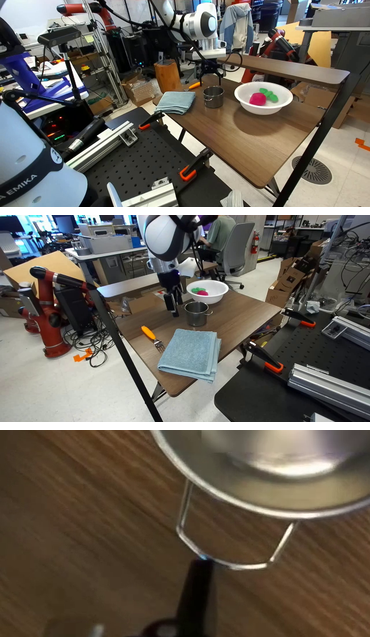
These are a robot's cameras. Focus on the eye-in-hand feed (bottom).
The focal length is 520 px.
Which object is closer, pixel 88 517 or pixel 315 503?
pixel 315 503

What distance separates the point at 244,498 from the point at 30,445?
4.25 inches

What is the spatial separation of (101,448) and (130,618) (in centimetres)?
7.4

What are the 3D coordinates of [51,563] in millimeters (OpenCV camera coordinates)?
(-56, 13, 237)

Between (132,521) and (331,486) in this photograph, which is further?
(132,521)

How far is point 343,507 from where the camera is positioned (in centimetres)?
15.7

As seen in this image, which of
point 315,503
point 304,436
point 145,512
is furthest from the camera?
point 145,512

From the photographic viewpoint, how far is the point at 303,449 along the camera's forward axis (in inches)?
7.93

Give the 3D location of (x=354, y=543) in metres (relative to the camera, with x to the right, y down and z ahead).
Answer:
(0.070, 0.004, 0.210)

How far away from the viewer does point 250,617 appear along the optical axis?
22.5cm

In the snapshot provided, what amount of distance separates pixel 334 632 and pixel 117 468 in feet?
0.38

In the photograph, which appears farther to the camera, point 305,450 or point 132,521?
point 132,521

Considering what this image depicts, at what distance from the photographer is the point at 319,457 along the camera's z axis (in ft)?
0.66

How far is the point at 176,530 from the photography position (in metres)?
0.22

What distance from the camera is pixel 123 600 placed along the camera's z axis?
234 mm

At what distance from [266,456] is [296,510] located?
0.05 meters

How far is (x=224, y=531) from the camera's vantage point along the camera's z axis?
0.721 feet

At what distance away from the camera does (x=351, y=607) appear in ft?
0.71

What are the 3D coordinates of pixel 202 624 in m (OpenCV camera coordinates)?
(0.004, 0.021, 0.125)

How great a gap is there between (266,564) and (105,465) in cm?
7.8

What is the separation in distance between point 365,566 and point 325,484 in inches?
1.92

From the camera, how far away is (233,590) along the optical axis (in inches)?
8.83

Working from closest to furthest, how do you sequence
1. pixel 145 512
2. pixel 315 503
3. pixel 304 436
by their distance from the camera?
pixel 315 503, pixel 304 436, pixel 145 512
